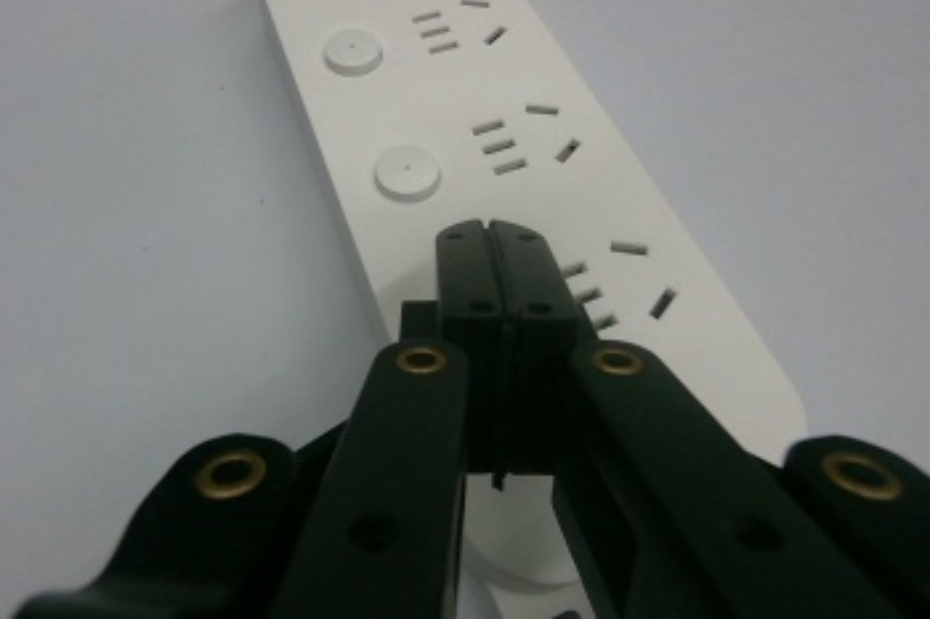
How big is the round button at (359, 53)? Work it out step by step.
Real size ≈ 1.4 cm
Edge pixels: (325, 53), (381, 53)
Size in pixels = 381 - 325 = 56 px
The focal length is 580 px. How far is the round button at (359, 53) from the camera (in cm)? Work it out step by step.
Distance = focal length * real size / size in pixels = 580 * 1.4 / 56 = 14.5 cm
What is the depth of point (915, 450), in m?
0.14
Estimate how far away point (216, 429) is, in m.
0.14
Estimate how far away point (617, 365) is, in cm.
7.8
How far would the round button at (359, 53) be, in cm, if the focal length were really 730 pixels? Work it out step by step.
Distance = focal length * real size / size in pixels = 730 * 1.4 / 56 = 18.2 cm
